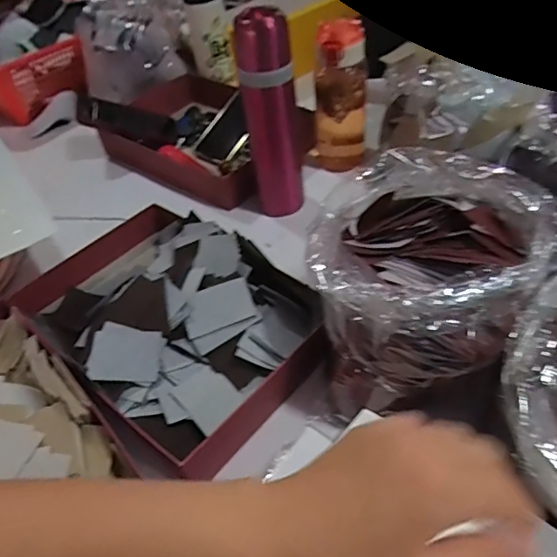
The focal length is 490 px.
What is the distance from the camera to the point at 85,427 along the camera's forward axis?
43.0cm

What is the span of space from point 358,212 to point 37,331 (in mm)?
338

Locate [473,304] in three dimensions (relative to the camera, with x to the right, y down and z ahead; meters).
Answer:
(0.137, 0.018, 0.346)

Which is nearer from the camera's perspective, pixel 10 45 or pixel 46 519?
pixel 46 519

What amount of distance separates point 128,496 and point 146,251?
17.08 inches

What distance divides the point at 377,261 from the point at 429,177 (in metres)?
0.117

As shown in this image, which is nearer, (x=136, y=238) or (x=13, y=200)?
(x=136, y=238)

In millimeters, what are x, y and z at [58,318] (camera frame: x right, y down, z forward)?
(-252, 45, 561)

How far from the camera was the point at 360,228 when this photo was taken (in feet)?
1.562

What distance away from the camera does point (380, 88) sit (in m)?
0.709

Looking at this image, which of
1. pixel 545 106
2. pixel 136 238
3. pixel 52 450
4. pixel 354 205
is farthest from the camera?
pixel 136 238

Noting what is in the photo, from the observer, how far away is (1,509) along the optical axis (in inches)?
8.63

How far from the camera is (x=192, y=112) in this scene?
2.707 feet

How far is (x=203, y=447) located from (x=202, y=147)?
0.509m

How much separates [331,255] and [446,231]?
0.369 ft

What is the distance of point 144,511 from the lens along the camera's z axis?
0.220 meters

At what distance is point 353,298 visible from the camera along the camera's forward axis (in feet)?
1.215

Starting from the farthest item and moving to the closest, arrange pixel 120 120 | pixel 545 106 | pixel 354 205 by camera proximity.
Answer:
pixel 120 120 → pixel 545 106 → pixel 354 205

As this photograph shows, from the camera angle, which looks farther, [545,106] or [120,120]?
[120,120]

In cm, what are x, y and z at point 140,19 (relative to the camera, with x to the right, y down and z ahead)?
(-22.4, -42.1, 79.8)

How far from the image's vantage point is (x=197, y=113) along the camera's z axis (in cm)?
82.6

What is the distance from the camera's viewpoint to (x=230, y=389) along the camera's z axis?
45.4 cm

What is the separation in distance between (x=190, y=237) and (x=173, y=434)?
22.9 centimetres
